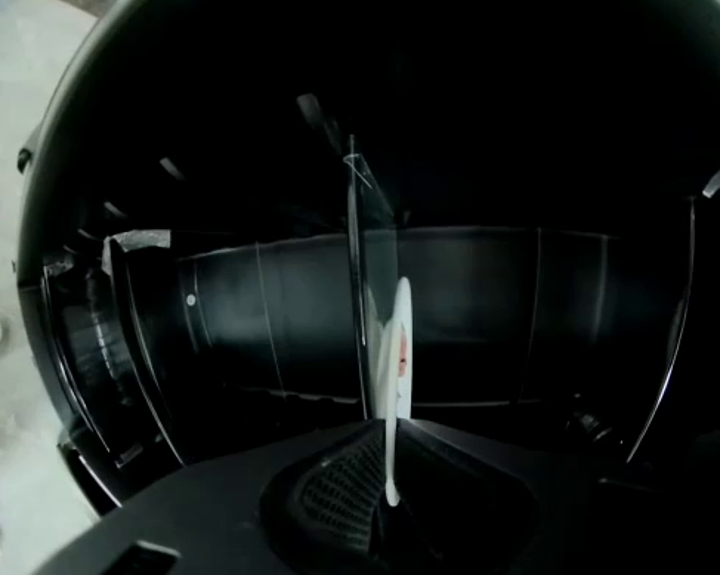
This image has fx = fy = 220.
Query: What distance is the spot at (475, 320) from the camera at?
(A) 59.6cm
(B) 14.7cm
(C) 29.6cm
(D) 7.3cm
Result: C
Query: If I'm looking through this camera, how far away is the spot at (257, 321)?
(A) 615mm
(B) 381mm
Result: B
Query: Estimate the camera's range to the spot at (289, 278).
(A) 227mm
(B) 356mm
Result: B
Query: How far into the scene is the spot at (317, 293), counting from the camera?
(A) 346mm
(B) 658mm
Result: A
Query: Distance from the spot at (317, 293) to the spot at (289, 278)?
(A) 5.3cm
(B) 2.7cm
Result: A
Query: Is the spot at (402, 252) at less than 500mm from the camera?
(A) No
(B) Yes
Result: B
